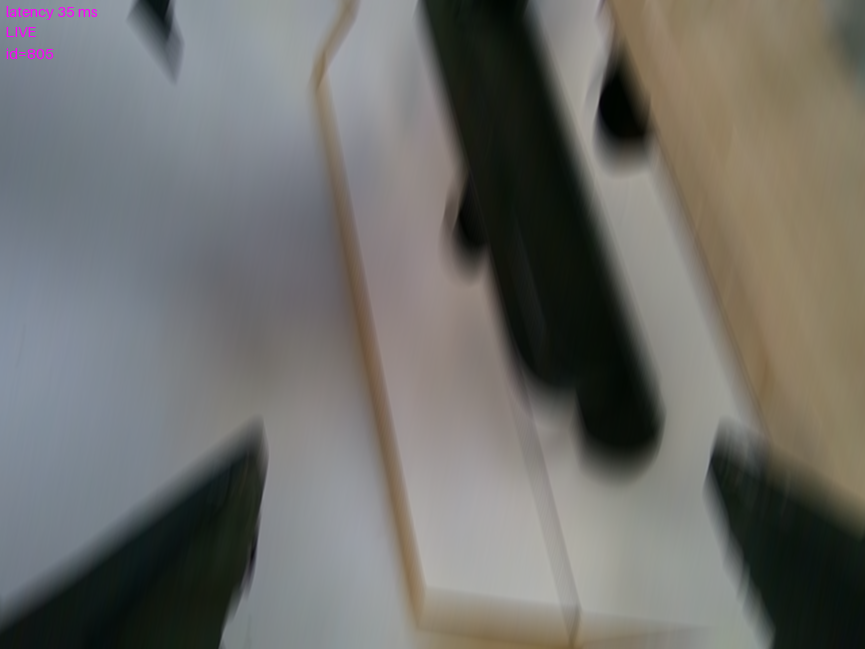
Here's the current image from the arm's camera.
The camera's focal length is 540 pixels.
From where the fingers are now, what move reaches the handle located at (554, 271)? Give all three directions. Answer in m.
Right by 0.030m, then up by 0.001m, then forward by 0.082m.
